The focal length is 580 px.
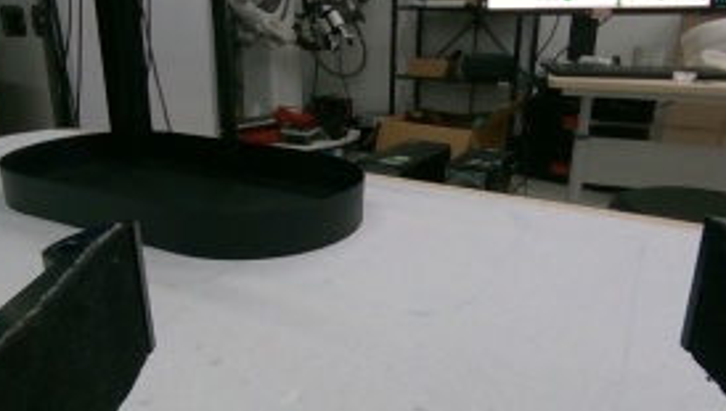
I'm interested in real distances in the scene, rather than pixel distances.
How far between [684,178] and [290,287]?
1.875 m

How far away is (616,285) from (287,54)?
3031 millimetres

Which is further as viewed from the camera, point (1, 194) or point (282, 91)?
point (282, 91)

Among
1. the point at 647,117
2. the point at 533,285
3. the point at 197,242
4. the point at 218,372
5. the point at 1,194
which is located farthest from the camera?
the point at 647,117

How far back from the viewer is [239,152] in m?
0.491

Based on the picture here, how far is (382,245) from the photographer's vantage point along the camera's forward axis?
1.164 ft

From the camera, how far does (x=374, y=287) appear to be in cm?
29.9

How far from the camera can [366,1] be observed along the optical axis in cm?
335.7

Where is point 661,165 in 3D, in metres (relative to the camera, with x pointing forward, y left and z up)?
(1.852, -0.951, 0.126)

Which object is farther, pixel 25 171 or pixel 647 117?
pixel 647 117

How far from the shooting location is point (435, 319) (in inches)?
10.52

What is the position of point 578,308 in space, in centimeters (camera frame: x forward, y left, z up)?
(27.9, -10.4, -5.0)

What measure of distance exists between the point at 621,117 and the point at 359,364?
2.618m

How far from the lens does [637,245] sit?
14.18 inches

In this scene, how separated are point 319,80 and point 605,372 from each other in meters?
3.502

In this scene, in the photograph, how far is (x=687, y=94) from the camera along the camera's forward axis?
127.8cm

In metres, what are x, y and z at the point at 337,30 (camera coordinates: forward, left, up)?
(3.128, 0.138, 0.942)

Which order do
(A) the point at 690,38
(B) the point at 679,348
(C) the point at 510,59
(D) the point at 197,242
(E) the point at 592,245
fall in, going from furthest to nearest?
(C) the point at 510,59, (A) the point at 690,38, (E) the point at 592,245, (D) the point at 197,242, (B) the point at 679,348

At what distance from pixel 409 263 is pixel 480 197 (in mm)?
143

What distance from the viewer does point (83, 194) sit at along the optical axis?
0.362 metres

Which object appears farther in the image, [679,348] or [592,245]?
[592,245]

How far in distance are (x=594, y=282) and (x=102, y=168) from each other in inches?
16.68

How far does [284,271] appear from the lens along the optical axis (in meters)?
0.316
